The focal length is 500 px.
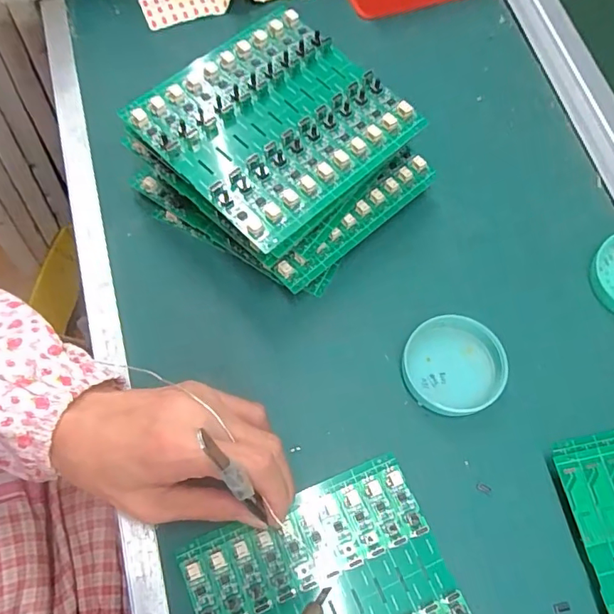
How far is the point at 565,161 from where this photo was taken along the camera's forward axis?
1.344ft

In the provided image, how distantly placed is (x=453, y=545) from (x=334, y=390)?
0.382 feet

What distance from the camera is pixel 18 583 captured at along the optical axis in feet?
1.09

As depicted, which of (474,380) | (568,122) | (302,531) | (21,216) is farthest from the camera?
(21,216)

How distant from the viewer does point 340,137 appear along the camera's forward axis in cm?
32.7

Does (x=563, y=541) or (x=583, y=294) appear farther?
(x=583, y=294)

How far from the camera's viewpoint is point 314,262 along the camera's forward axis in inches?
13.15

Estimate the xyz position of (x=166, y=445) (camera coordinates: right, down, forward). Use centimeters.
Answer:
(-6.5, 6.5, 22.8)

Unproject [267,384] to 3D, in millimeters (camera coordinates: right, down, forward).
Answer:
(-25, 51, 316)

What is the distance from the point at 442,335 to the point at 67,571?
1.110 feet

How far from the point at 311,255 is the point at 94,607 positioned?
0.32m

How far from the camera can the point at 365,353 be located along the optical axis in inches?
12.93

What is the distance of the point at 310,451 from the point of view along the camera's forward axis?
29.9cm

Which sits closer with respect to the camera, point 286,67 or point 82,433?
point 82,433

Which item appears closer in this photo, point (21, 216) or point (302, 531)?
point (302, 531)

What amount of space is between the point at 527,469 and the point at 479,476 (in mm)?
31

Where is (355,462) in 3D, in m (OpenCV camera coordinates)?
(0.030, 0.096, 0.296)

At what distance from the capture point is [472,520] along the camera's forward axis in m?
0.28

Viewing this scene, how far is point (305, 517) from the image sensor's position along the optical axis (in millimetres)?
280

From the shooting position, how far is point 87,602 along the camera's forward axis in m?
0.37

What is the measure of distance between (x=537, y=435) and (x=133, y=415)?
24.1 centimetres

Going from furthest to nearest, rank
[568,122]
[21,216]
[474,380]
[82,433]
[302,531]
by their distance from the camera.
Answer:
[21,216] > [568,122] > [474,380] > [302,531] > [82,433]
